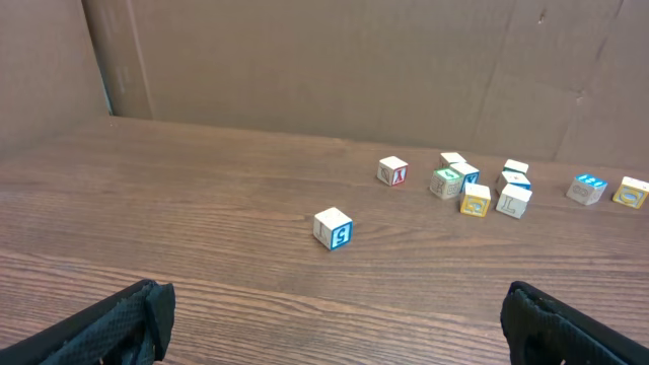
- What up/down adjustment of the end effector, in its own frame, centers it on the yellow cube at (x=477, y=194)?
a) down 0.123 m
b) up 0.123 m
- a)
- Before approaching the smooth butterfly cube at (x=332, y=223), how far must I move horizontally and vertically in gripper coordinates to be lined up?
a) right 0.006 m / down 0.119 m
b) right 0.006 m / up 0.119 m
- a)
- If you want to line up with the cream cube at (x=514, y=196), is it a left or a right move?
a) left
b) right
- b)
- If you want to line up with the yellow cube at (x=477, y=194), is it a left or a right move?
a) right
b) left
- a)
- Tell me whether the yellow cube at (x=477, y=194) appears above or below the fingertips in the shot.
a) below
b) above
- b)
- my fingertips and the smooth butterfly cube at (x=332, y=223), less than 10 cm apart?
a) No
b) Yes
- a)
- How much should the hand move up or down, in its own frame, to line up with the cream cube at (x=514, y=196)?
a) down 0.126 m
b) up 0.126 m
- a)
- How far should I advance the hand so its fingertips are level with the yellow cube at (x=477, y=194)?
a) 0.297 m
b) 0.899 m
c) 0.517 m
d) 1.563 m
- a)
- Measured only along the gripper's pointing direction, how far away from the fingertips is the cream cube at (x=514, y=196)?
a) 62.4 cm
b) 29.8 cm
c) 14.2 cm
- b)
